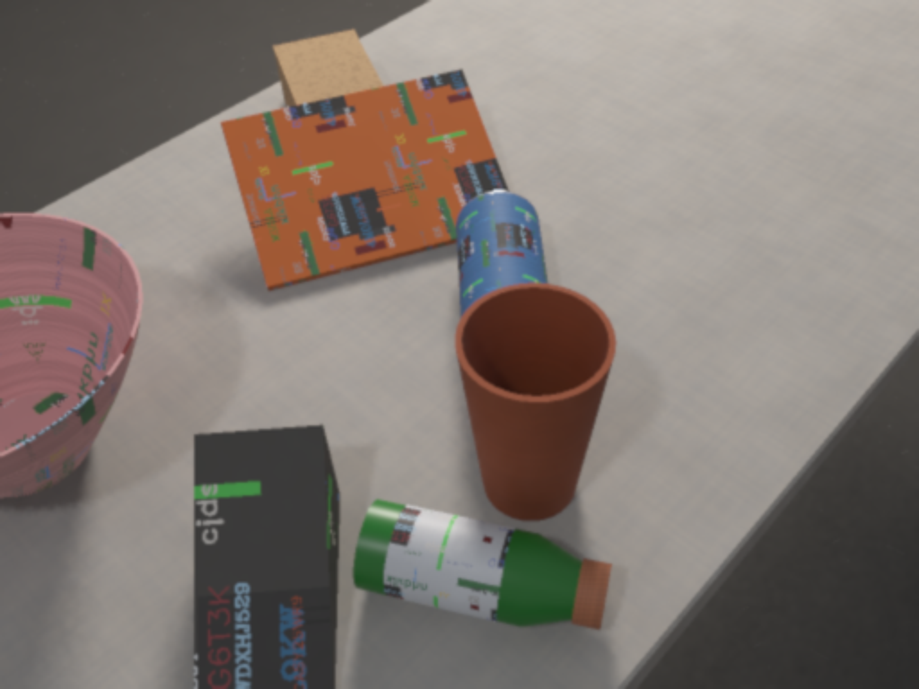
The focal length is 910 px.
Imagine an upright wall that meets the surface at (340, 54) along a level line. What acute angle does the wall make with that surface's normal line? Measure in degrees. about 0°
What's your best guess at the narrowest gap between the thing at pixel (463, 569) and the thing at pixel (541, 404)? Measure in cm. about 2cm
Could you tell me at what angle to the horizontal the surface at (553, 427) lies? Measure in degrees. about 84°
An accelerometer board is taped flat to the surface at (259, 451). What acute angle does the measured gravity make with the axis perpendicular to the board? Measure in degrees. about 27°
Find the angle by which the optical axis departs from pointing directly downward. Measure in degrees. about 42°
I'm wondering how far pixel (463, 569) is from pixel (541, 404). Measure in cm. about 9cm
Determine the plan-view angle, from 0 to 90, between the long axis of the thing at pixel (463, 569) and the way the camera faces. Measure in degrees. about 73°
